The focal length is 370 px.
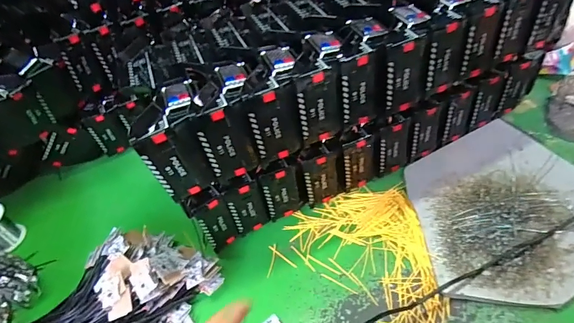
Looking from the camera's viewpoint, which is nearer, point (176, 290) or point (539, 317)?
point (539, 317)

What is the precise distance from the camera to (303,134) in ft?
1.48

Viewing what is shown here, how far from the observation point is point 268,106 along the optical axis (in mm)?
402

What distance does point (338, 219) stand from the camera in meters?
0.56

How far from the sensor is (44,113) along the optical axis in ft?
1.91

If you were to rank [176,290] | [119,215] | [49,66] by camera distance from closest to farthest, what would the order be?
[176,290]
[49,66]
[119,215]

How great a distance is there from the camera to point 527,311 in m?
0.43

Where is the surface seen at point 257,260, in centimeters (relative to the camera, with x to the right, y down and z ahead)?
(-4.2, 14.1, 53.1)

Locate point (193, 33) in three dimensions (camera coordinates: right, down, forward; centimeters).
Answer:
(-13.0, -17.7, 51.7)

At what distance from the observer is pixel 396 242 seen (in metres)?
0.51

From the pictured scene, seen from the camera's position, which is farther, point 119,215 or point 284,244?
point 119,215

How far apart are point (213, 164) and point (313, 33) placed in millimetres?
198

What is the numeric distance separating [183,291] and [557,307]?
45.3 centimetres

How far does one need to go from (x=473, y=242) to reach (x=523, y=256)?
0.06 metres

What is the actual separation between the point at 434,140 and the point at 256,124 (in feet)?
1.04

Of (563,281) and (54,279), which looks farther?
(54,279)

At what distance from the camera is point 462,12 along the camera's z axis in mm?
442

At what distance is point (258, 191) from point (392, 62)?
23.4 cm

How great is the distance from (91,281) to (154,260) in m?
0.10

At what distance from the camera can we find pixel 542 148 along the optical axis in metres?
0.57

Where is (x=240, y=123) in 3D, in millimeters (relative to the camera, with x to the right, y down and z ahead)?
(-50, -41, 403)

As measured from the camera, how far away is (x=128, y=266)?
0.49 metres

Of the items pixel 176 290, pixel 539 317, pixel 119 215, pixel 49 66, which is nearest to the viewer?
pixel 539 317
